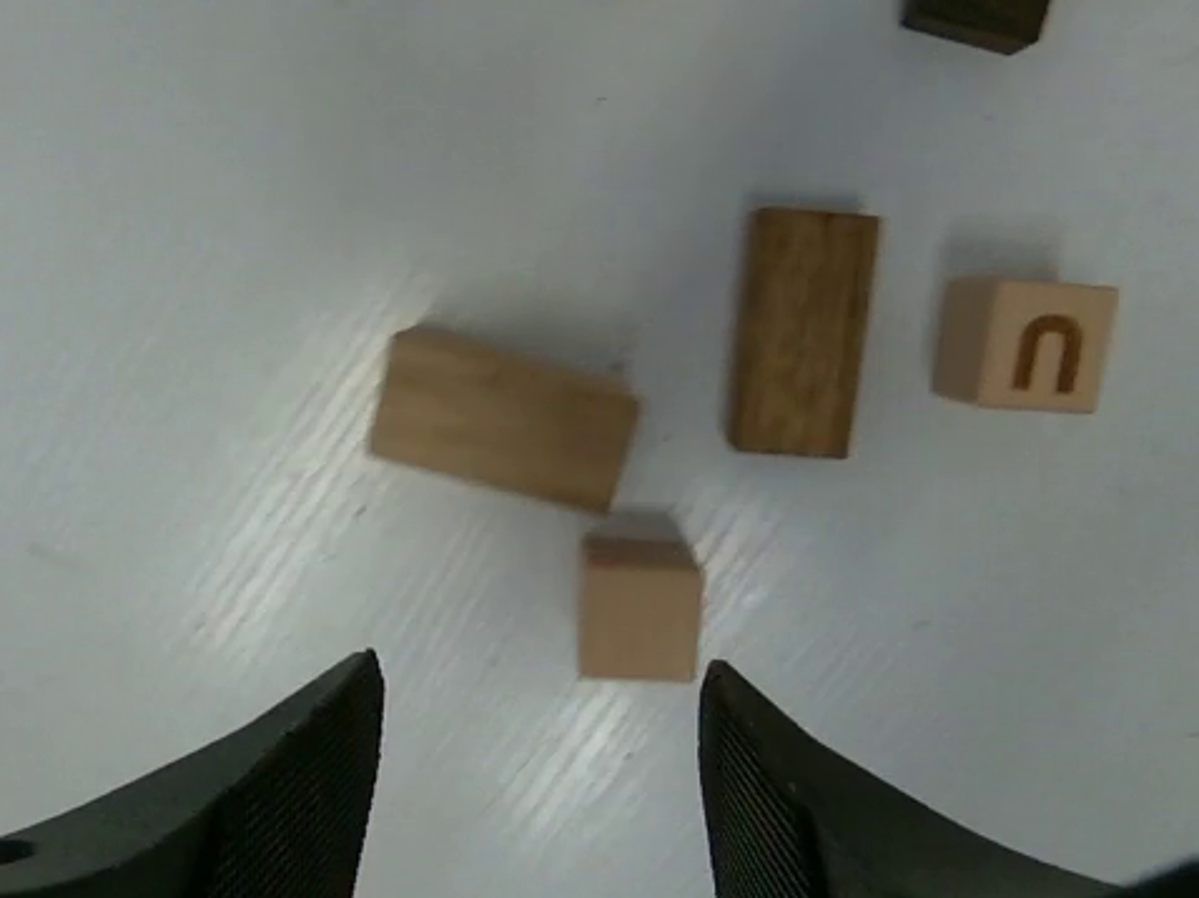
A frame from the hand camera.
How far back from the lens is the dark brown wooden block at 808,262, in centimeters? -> 24 cm
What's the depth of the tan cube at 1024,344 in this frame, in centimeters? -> 23 cm
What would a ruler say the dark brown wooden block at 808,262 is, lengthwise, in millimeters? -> 59 mm
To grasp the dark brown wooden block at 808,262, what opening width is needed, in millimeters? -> 30 mm
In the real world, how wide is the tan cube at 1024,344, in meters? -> 0.04 m
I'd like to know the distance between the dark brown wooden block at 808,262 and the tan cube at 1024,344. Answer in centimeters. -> 5 cm
